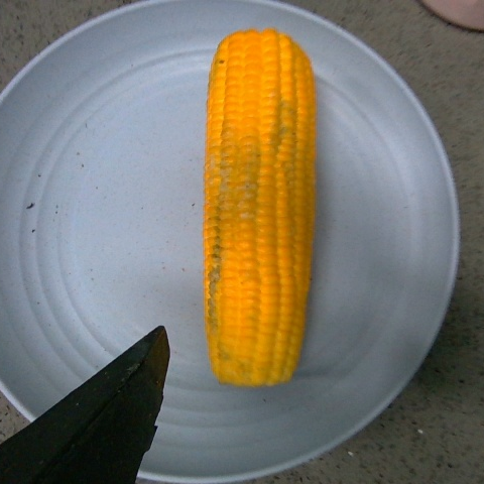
(1) To retreat from the plate at (88, 146), should a gripper at the image's centre head right or left in the picture?
Solution: Right.
(2) Does the right side of the frame lie nearer to the plate at (88, 146) than the left side does?
Solution: No.
